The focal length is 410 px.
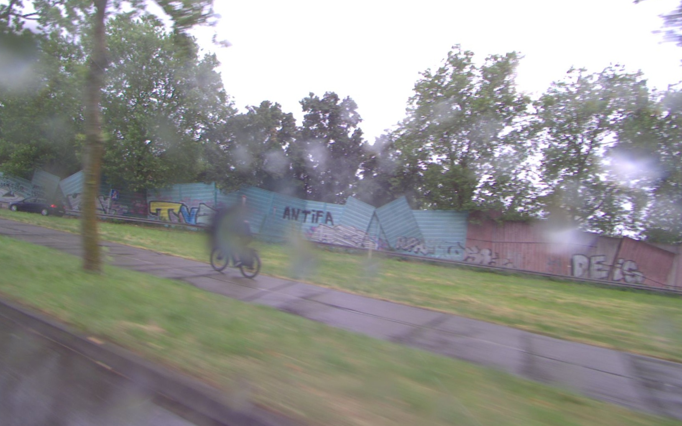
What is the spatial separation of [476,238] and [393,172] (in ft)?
29.8

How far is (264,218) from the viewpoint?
121ft

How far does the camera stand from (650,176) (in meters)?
35.9

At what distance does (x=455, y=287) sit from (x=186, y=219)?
1126 inches

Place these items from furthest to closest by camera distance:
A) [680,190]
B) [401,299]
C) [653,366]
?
[680,190]
[401,299]
[653,366]

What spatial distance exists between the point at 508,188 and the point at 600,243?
9011 mm

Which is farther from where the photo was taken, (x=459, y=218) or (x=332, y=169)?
(x=332, y=169)

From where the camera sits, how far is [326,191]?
42138 mm

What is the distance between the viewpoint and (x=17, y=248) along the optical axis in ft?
34.1

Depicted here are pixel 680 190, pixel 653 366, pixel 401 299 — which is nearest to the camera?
pixel 653 366

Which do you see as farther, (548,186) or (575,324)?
(548,186)

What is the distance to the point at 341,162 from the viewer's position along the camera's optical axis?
40.9 metres

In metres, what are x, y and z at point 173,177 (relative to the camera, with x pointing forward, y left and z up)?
(37.87, 15.26, 3.12)

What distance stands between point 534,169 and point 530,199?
2.72 meters

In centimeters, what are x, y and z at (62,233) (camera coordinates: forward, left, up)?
(1714, 1155, -83)

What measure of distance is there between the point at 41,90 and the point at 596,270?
1584 inches

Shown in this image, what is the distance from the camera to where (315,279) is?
1231 cm

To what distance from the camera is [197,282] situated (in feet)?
31.3

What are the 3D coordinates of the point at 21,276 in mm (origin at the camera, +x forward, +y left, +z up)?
(6366, 4955, -950)

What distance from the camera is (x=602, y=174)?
33.7 m

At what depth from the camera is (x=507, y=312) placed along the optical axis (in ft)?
34.8

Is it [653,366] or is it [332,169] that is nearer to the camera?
[653,366]

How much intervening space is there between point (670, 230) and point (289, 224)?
110 ft
